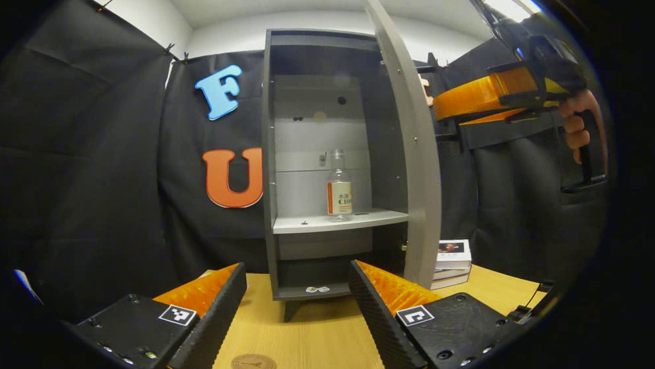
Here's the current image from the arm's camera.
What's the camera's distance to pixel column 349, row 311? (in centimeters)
50.9 centimeters

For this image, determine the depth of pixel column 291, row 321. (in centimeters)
46.5 centimeters

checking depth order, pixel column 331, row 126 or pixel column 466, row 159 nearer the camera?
Pixel column 331, row 126

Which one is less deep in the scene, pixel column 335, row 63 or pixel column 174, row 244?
Pixel column 335, row 63

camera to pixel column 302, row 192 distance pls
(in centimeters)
71.0 centimeters

